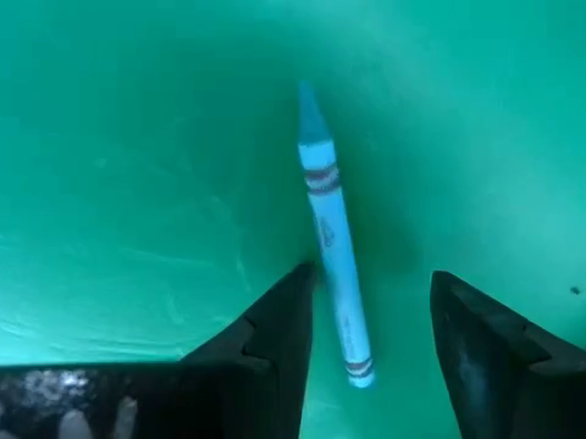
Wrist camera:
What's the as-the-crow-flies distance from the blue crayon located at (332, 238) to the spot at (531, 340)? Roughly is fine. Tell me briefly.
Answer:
Around 6 cm.
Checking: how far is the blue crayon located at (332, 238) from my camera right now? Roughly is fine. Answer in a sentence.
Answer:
It's roughly 11 cm from the lens.
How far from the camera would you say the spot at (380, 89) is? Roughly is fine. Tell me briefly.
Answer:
Maybe 10 cm.
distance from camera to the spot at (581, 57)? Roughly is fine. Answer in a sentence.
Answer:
The spot at (581, 57) sits about 10 cm away.
